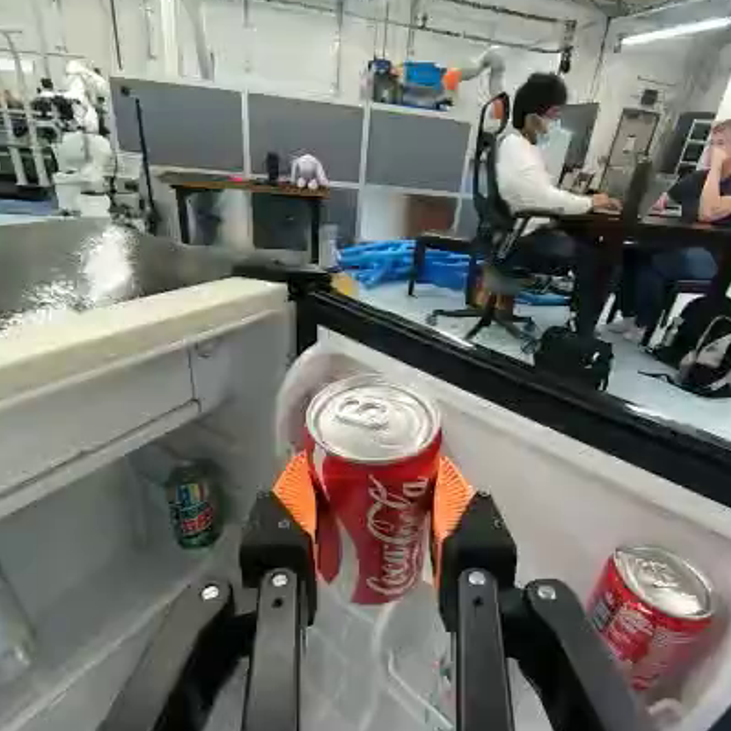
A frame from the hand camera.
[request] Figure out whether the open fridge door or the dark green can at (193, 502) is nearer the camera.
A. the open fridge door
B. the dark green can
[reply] A.
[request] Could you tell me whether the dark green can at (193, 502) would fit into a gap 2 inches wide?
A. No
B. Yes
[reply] A.
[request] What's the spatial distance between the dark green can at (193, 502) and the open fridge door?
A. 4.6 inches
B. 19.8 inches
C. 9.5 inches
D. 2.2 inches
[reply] B.
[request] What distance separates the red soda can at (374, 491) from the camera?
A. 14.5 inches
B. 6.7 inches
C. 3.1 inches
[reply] B.
